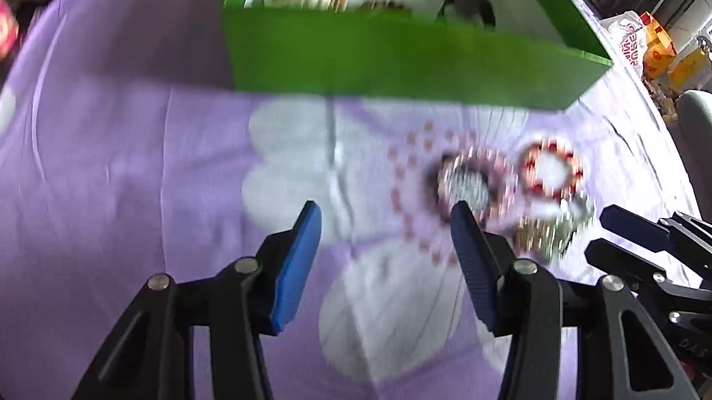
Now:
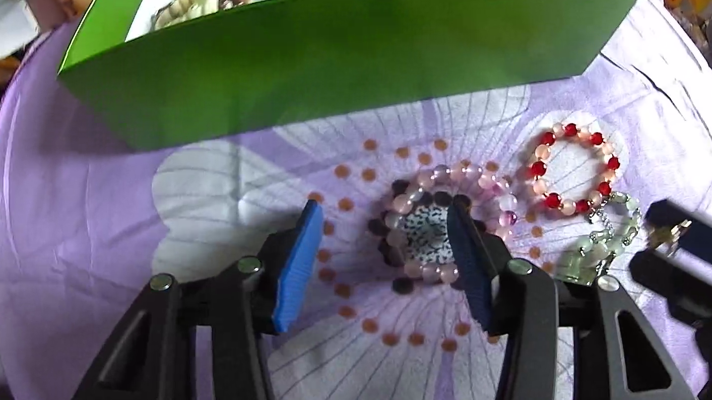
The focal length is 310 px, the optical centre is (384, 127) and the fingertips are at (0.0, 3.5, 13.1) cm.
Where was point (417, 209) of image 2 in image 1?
[456, 174]
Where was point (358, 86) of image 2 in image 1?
[419, 85]
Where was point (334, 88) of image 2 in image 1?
[404, 82]
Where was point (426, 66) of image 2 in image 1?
[465, 82]
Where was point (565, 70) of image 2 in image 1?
[553, 105]
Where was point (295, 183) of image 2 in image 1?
[377, 141]
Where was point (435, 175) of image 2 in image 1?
[469, 155]
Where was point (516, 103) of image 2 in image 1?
[520, 120]
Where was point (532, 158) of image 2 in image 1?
[527, 158]
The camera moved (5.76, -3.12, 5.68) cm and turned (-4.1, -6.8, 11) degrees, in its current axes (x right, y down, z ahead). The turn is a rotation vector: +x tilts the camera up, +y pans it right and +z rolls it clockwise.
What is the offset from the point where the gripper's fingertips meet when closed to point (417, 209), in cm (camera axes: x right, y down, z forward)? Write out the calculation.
Match in image 1: (456, 174)
Lens distortion: small
Corrected for the turn = (456, 174) rotated by (4.1, 6.8, -11) degrees = (501, 134)
Parallax in x = 501 - 417 = 84 px
Pixels from centre = 501 - 384 = 117 px
Depth = (focal length * move right - pixels from centre * move ahead) / parallax = (310 * 5.76 - 117 * 5.68) / 84 = (1785.6 - 664.56) / 84 = 1121.04 / 84 = 13.3 cm
Right of the camera = (x - centre x) * depth / focal length = (417 - 384) * 13.3 / 310 = 1.4 cm
Down from the camera = (y - centre y) * depth / focal length = (209 - 127) * 13.3 / 310 = 3.5 cm
From the fingertips = (right, down, depth) - fingertips = (1.4, 3.5, 13.3) - (0.0, 3.5, 13.1) = (1.4, 0.0, 0.2) cm
Would closing now pinch that exact spot? yes
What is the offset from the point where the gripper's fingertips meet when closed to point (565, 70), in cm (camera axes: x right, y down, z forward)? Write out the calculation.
Match in image 1: (553, 105)
Lens distortion: too large to triangulate
Estimated depth ≈ 16.2 cm
Right of the camera ≈ 10.9 cm
Down from the camera ≈ -3.5 cm
From the fingertips = (right, down, depth) - fingertips = (10.9, -3.5, 16.2) - (0.0, 3.5, 13.1) = (10.9, -7.0, 3.1) cm
Would closing now pinch that exact spot? no
